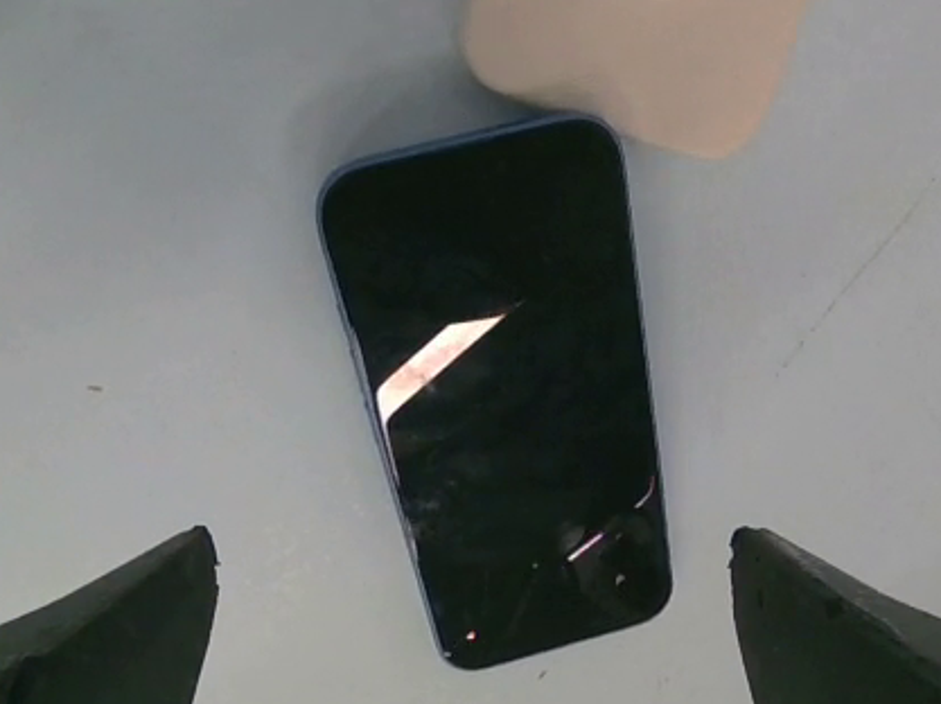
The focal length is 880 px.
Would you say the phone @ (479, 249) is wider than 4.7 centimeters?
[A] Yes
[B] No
[A]
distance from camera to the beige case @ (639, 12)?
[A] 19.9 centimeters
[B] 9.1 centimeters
[A]
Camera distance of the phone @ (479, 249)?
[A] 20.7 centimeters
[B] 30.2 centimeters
[A]
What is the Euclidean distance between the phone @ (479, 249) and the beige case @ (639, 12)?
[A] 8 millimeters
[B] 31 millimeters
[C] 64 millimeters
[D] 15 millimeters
[C]
